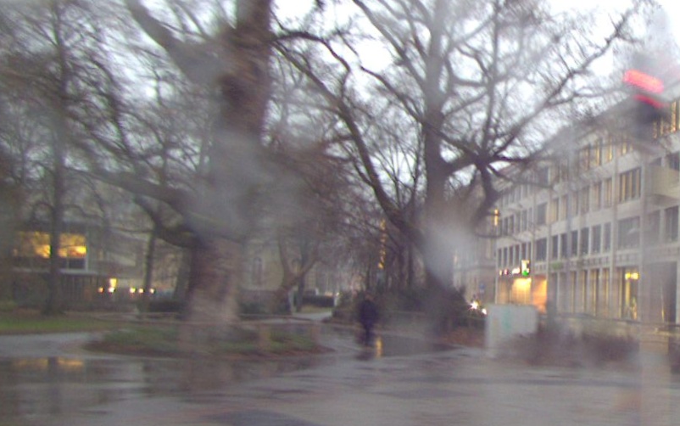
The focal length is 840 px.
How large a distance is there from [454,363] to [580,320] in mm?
4265

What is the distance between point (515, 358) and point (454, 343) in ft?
29.1

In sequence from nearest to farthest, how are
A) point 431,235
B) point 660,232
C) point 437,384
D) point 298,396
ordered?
point 298,396 < point 437,384 < point 431,235 < point 660,232

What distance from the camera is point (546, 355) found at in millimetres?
19043

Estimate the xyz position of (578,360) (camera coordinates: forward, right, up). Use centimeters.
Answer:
(1774, 522, -308)

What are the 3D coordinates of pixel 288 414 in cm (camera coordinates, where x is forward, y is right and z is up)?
(996, -59, -228)

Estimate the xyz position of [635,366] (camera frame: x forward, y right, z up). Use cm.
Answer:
(1702, 626, -310)

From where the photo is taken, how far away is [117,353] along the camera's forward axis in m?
20.1

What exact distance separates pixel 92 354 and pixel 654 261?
4507 cm

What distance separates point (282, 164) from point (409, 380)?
724 cm

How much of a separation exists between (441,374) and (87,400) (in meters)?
6.37

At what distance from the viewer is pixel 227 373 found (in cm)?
2401

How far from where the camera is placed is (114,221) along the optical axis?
167ft

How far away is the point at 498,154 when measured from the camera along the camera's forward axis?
113 feet

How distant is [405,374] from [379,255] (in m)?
49.4

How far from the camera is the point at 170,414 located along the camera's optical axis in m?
10.1

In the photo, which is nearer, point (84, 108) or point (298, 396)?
point (298, 396)

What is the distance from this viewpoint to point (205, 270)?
78.5 ft

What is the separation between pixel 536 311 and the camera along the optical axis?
23018mm

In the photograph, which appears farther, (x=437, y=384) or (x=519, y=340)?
(x=519, y=340)

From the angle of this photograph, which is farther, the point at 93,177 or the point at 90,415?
the point at 93,177

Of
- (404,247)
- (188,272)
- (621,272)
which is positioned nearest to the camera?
(188,272)

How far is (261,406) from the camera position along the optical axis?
35.3 feet
